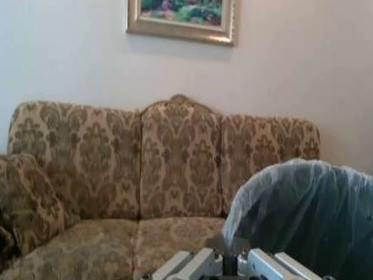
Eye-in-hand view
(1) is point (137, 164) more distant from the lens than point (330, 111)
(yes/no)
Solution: no
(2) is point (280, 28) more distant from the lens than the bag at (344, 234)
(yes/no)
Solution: yes
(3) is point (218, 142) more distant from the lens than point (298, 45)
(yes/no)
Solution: no
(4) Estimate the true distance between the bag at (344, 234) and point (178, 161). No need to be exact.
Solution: Best guess: 1.5 m.
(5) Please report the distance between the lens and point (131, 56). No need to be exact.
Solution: The depth is 2.1 m.
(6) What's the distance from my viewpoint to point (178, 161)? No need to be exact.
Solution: Depth: 1.8 m.
